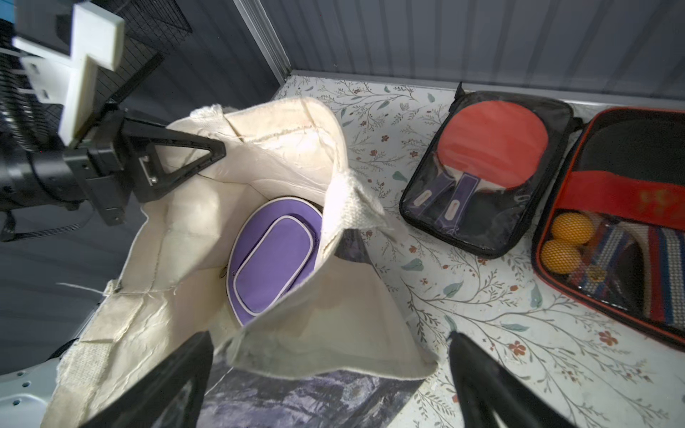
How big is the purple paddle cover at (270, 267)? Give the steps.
Actual size ≈ 13.3 cm
Edge pixels: (242, 306), (303, 224)
Size in the image = √((303 - 242)² + (306 - 224)²) = 102 px
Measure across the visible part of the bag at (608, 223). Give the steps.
Actual size ≈ 27.1 cm
Edge pixels: (608, 109), (608, 315)
Size in the image = 315 - 109 = 206 px
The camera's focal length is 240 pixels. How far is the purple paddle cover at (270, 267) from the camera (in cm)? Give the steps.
Distance = focal length · actual size / size in the image = 240 · 13.3 / 102 = 31.3 cm
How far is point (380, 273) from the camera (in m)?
0.393
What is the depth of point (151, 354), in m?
0.253
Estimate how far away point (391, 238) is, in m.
0.395
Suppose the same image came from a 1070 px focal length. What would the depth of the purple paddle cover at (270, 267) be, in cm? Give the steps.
Distance = focal length · actual size / size in the image = 1070 · 13.3 / 102 = 139.5 cm
